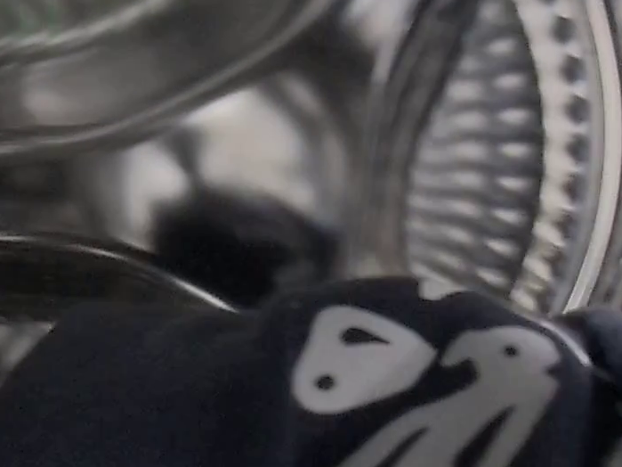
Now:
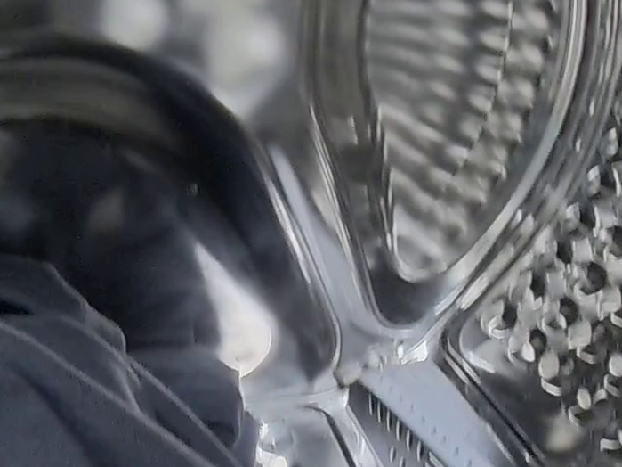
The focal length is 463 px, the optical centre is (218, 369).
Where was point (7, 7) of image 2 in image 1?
[31, 189]
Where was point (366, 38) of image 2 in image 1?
[415, 225]
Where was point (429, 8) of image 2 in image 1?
[476, 181]
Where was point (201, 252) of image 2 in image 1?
hidden
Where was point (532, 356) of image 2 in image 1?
out of view
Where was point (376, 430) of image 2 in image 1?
out of view
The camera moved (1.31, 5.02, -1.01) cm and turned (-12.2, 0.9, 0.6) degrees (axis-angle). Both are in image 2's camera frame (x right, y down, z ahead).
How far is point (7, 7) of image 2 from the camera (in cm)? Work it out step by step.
In image 1: (31, 189)
Lens distortion: too large to triangulate
Depth ≈ 15.0 cm
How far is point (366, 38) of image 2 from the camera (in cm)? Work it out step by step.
In image 1: (415, 225)
Lens distortion: too large to triangulate
Depth ≈ 17.6 cm
